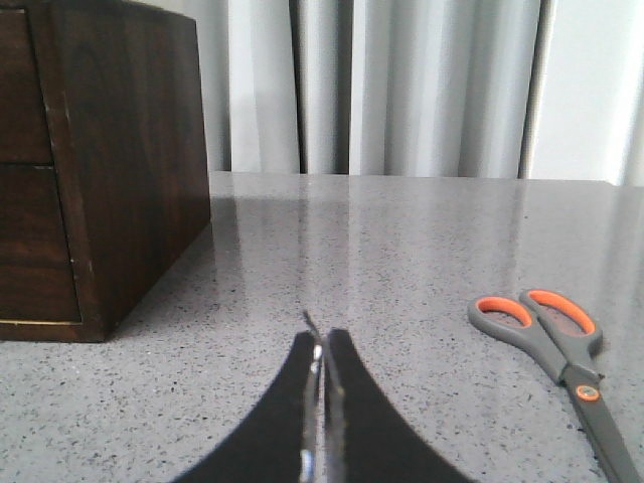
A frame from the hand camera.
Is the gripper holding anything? Nothing that can be clearly made out
Is the scissors at 558,351 or is the curtain at 401,92 the farther one from the camera? The curtain.
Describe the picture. A speckled grey surface holds a dark wooden cabinet on the left and grey and orange scissors on the right, with pale vertical folds behind and a dark pointed shape at the bottom centre.
Give the depth of pixel 463,195 relative to the camera. Report lengths in cm. 64.6 cm.
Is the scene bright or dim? Bright
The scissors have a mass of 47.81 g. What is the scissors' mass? The scissors have a mass of 47.81 g.
